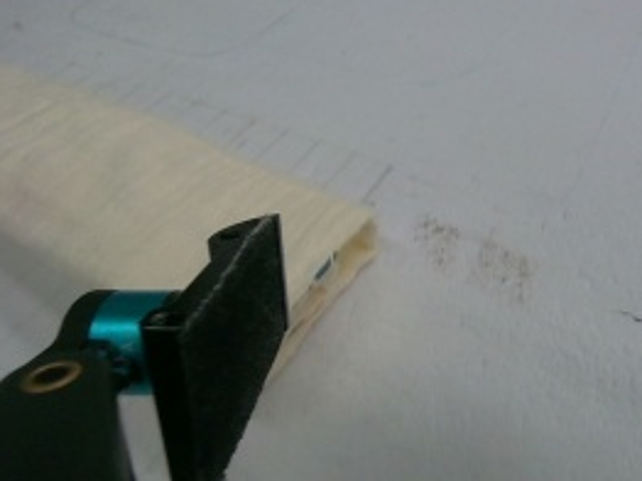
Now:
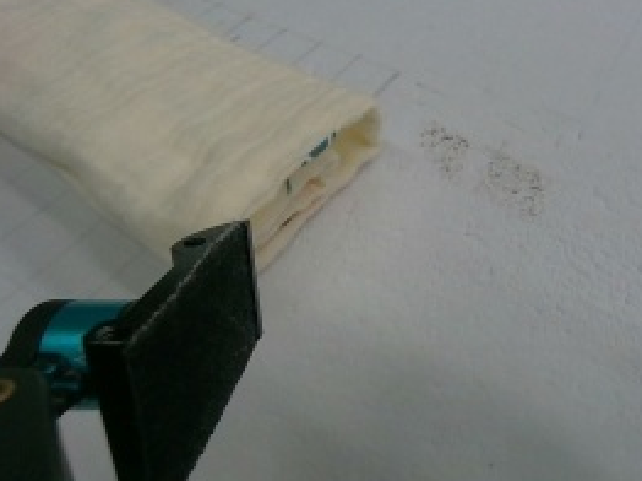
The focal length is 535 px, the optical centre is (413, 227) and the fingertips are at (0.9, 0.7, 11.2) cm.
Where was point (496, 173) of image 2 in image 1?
[485, 261]
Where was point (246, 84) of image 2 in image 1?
[255, 206]
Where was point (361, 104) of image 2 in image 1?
[359, 217]
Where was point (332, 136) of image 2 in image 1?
[333, 256]
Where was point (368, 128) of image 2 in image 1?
[366, 235]
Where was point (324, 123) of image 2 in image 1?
[326, 245]
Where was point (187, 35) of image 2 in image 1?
[201, 158]
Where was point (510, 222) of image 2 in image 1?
[501, 310]
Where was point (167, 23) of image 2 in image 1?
[184, 147]
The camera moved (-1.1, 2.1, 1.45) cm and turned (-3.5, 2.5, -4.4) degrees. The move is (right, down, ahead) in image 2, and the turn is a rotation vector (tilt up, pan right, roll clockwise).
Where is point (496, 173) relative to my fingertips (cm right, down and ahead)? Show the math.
In image 1: (485, 261)
Lens distortion: small
Corrected for the turn = (485, 261) rotated by (3.5, -2.5, 4.4) degrees = (460, 233)
Shift in y = 233 - 173 = 60 px
Pixels from centre = 233 - 227 = 6 px
Depth = (focal length × move down - pixels from centre × move ahead) / shift = (535 × 2.1 - 6 × 1.45) / 60 = (1123.5 - 8.7) / 60 = 1114.8 / 60 = 18.6 cm
Right of the camera = (x - centre x) × depth / focal length = (496 - 413) × 18.6 / 535 = 2.9 cm
Down from the camera = (y - centre y) × depth / focal length = (173 - 227) × 18.6 / 535 = -1.9 cm
From the fingertips = (right, down, depth) - fingertips = (2.9, -1.9, 18.6) - (0.9, 0.7, 11.2) = (2.0, -2.6, 7.4) cm
Between the fingers? no
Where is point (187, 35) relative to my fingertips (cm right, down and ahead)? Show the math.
In image 1: (201, 158)
Lens distortion: small
Corrected for the turn = (201, 158) rotated by (3.5, -2.5, 4.4) degrees = (178, 105)
Shift in y = 105 - 35 = 70 px
Pixels from centre = 105 - 227 = -122 px
Depth = (focal length × move down - pixels from centre × move ahead) / shift = (535 × 2.1 - (-122) × 1.45) / 70 = (1123.5 - (-176.9)) / 70 = 1300.4 / 70 = 18.6 cm
Right of the camera = (x - centre x) × depth / focal length = (187 - 413) × 18.6 / 535 = -7.9 cm
Down from the camera = (y - centre y) × depth / focal length = (35 - 227) × 18.6 / 535 = -6.7 cm
From the fingertips = (right, down, depth) - fingertips = (-7.9, -6.7, 18.6) - (0.9, 0.7, 11.2) = (-8.8, -7.4, 7.4) cm
Between the fingers? no
